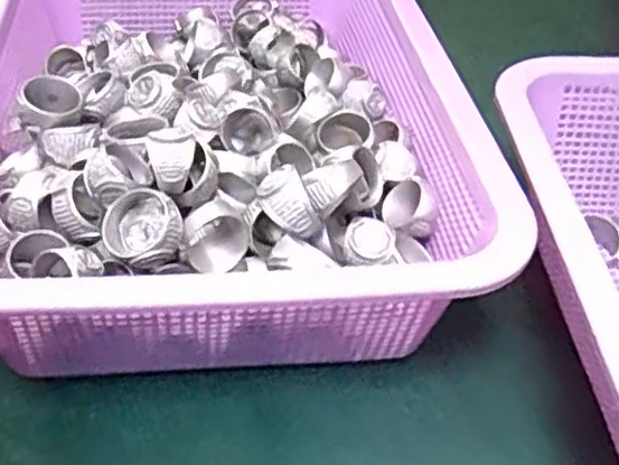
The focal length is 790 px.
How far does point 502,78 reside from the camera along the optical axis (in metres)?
0.364

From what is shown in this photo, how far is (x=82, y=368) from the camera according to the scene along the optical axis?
1.032 ft

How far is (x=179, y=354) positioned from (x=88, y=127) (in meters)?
0.103

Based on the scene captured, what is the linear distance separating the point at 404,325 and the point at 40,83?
0.598 ft

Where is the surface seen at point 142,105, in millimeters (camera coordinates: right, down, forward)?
(-73, -55, 340)

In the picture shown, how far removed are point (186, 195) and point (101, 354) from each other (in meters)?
0.069

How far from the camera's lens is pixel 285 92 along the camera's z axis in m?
0.427

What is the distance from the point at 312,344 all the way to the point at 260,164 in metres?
0.076

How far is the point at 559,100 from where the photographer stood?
37.9cm

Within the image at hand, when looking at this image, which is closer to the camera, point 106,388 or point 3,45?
point 106,388

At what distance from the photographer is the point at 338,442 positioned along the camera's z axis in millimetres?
315

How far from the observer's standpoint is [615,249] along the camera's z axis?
0.387m

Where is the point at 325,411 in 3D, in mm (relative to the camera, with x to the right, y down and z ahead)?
(5, 69, 324)

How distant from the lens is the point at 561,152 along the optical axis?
0.396 m

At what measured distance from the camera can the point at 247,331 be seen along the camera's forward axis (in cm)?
29.4

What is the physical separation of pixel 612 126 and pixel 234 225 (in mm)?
202

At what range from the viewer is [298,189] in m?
0.301

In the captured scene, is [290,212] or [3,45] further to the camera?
[3,45]

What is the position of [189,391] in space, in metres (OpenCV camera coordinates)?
(-0.048, 0.062, 0.323)

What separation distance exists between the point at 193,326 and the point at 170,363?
42mm
